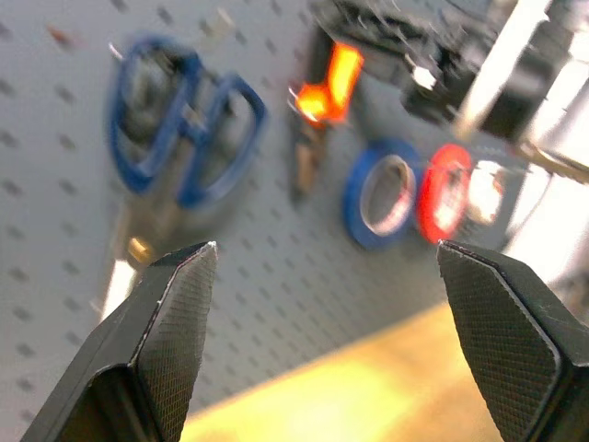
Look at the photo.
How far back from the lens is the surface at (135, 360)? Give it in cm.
5.9
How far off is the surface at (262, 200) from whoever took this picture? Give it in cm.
28.8
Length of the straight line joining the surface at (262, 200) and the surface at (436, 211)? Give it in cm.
23.1
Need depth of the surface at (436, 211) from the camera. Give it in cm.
41.9
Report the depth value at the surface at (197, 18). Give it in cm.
21.2
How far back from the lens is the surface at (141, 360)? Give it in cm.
6.0
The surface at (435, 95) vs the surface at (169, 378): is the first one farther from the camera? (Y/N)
Y
